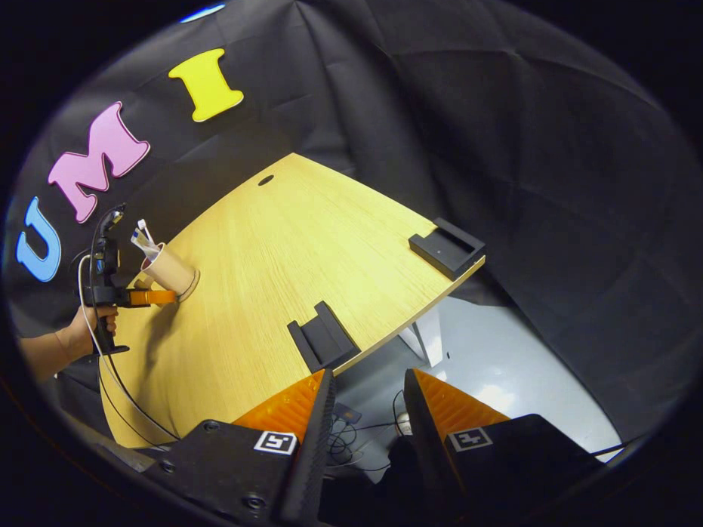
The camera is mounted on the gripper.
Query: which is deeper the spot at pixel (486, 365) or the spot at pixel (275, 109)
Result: the spot at pixel (486, 365)
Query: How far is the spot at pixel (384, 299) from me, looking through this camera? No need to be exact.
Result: around 24 cm
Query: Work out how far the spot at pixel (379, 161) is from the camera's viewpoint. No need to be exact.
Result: around 68 cm
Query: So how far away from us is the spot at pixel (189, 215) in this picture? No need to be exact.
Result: around 66 cm
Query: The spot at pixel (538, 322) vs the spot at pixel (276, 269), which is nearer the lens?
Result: the spot at pixel (276, 269)
